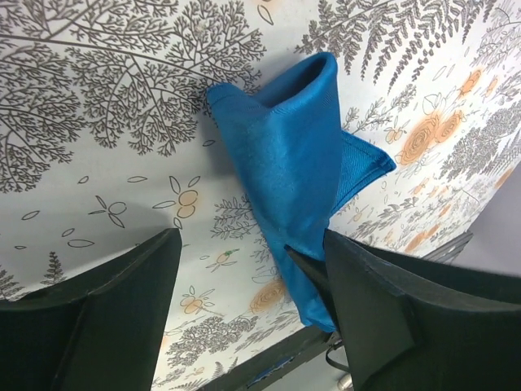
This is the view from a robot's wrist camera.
**Question:** Estimate the distance from the fingertips to the blue cloth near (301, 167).
[A] 2.7 centimeters [B] 4.0 centimeters
**Answer:** [B] 4.0 centimeters

